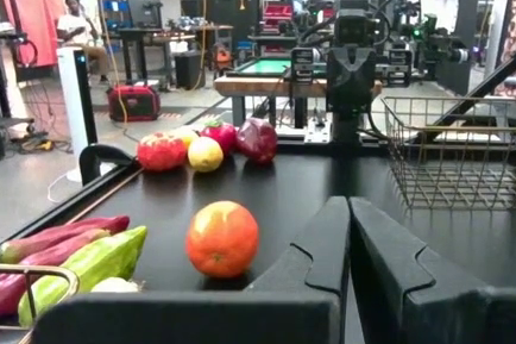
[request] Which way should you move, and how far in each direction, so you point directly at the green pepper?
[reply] 7.9 in left; 6.1 in down
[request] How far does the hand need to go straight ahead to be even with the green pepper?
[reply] about 7.5 in
